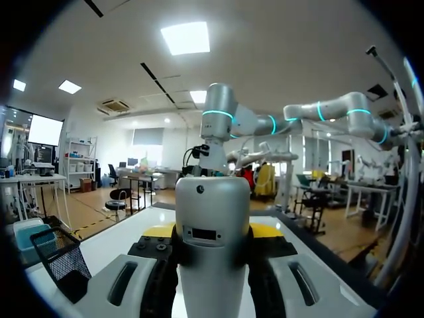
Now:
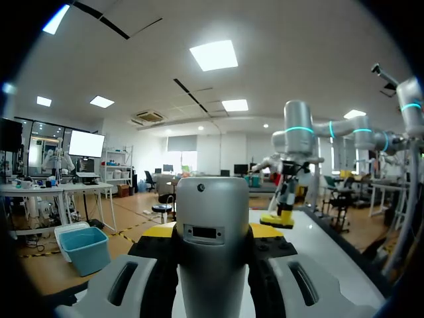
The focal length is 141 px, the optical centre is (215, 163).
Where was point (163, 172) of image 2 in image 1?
[127, 166]
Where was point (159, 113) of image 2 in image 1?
[125, 102]
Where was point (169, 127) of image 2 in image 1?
[136, 118]
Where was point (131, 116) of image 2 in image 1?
[97, 104]
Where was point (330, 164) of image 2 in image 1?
[301, 164]
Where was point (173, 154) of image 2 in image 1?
[138, 148]
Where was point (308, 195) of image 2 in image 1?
[279, 195]
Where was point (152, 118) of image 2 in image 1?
[118, 108]
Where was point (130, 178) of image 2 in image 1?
[93, 172]
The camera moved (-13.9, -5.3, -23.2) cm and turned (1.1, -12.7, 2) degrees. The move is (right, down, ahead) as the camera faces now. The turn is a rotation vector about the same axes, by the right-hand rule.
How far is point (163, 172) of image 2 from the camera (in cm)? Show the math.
Match in image 1: (127, 166)
Lens distortion: too large to triangulate
Depth ≈ 569.4 cm
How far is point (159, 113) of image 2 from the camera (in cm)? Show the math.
Match in image 1: (125, 102)
Lens distortion: too large to triangulate
Depth ≈ 378.3 cm
